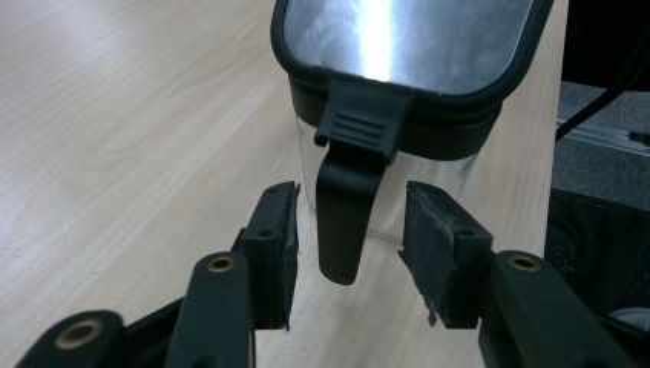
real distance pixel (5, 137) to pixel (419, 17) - 28 cm
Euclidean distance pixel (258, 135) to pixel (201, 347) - 18 cm
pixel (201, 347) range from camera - 5 cm
